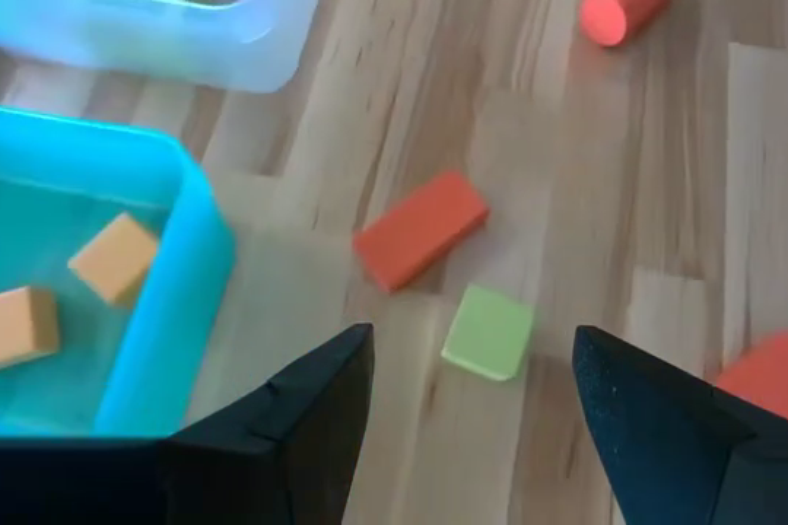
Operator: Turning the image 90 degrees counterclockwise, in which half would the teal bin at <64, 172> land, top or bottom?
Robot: bottom
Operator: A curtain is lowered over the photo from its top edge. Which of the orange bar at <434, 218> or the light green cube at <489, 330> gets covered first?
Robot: the orange bar
